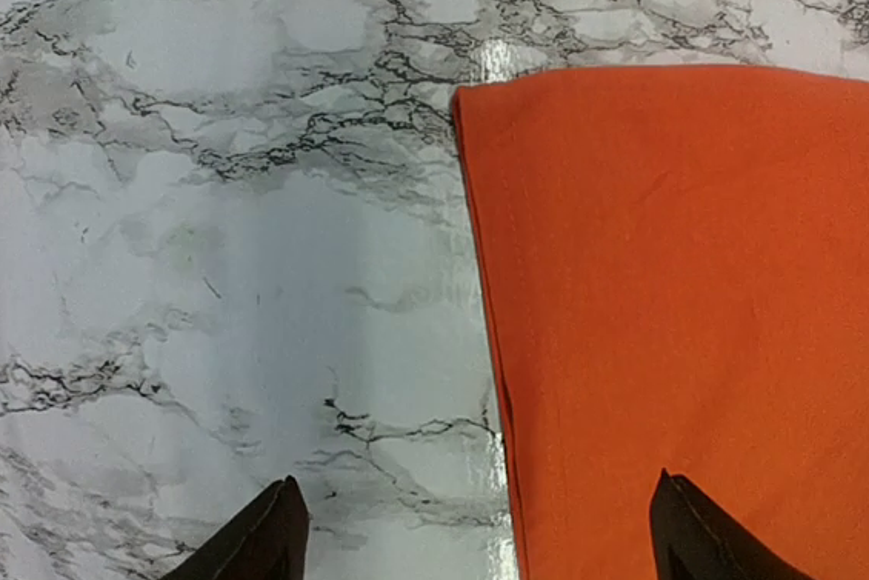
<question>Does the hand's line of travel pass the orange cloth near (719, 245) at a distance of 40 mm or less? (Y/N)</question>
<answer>N.</answer>
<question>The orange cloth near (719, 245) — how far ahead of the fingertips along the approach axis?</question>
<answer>100 mm.</answer>
